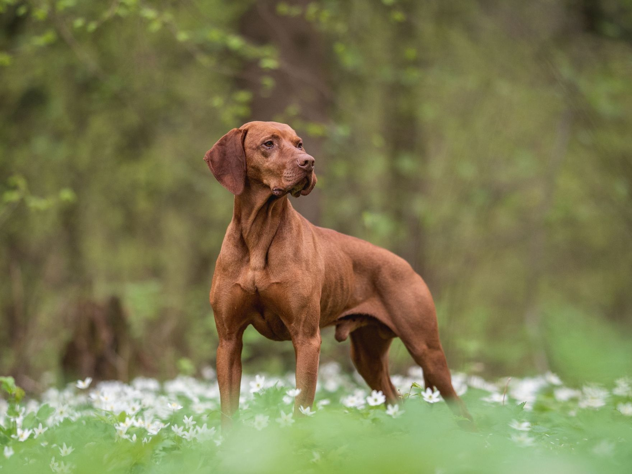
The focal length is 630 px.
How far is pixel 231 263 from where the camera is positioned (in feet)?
12.3

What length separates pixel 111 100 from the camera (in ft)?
33.3

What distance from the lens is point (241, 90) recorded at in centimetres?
882

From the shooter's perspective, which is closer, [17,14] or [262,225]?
[262,225]

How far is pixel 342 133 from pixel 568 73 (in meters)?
4.39

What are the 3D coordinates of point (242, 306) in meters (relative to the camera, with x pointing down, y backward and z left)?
(0.41, -3.73, 0.43)

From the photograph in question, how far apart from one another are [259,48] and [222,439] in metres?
5.69

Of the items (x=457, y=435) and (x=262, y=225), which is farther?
(x=262, y=225)

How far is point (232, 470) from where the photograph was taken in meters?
2.68

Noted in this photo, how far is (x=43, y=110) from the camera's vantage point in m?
9.72

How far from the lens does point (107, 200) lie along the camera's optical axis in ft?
39.9

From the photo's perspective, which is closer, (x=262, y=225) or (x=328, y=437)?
(x=328, y=437)

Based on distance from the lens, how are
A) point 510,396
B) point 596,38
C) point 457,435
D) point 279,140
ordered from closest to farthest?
point 457,435, point 279,140, point 510,396, point 596,38

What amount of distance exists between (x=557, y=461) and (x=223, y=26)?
878cm

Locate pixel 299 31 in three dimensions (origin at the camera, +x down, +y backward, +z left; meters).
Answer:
(-2.77, -8.54, 0.22)

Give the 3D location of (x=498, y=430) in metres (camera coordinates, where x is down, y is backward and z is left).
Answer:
(1.06, -3.48, -1.00)

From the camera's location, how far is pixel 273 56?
7.33 m

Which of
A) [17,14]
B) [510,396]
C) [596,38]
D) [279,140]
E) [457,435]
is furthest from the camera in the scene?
[596,38]

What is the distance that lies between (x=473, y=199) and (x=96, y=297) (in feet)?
19.1

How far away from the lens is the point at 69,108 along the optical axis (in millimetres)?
10586

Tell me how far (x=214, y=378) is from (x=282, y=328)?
4627mm

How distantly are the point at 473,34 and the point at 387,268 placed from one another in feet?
22.7

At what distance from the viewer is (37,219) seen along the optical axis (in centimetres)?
1060
